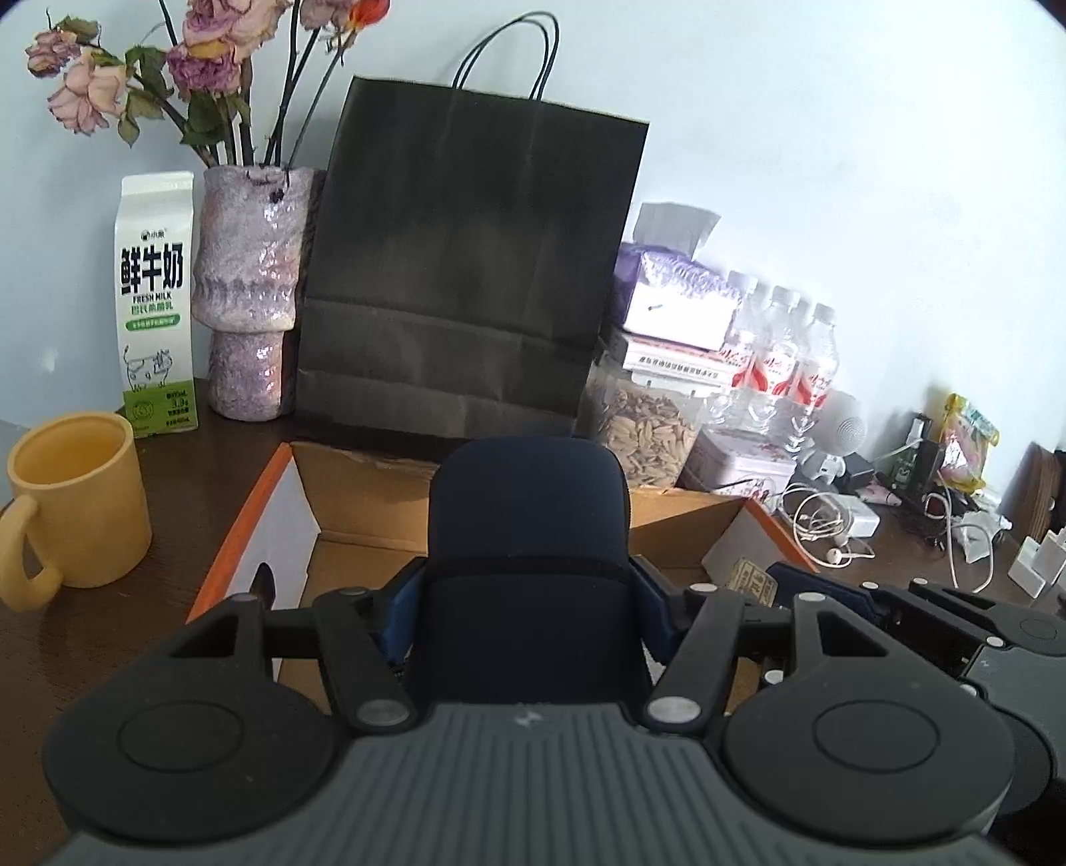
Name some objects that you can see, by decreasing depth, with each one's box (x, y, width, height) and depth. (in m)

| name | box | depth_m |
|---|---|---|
| clear plastic bottle | [772, 304, 67, 149] | 0.509 |
| clear plastic bottle | [730, 286, 70, 149] | 0.505 |
| clear plastic bottle | [706, 271, 60, 157] | 0.492 |
| black paper bag | [296, 79, 351, 359] | 0.393 |
| purple tissue pack | [610, 243, 133, 108] | 0.374 |
| ceramic flower vase | [191, 166, 131, 255] | 0.340 |
| open cardboard box | [189, 443, 621, 266] | 0.306 |
| milk carton | [115, 172, 82, 265] | 0.289 |

